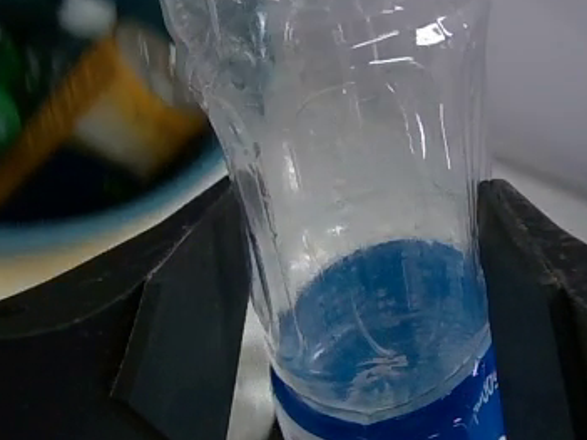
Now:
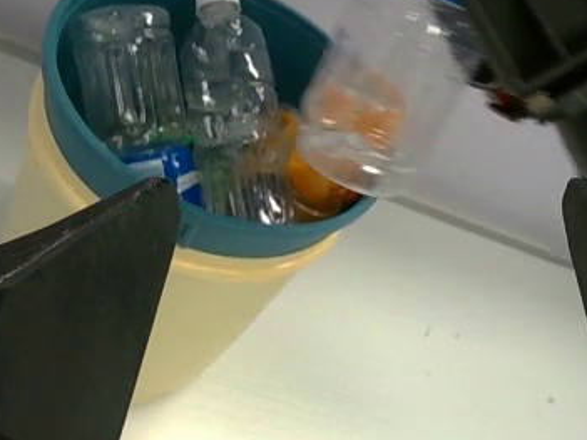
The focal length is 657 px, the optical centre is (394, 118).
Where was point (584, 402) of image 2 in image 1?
hidden
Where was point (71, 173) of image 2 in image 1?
out of view
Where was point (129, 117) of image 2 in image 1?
out of view
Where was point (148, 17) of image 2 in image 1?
out of view
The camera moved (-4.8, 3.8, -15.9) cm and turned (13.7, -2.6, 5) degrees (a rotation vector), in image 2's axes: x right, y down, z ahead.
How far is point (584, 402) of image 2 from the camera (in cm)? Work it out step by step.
Same point in image 1: hidden, so can't triangulate
Depth by eye ≈ 81.5 cm
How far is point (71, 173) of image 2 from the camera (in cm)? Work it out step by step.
Same point in image 1: out of view, so can't triangulate
Depth by eye ≈ 36.0 cm
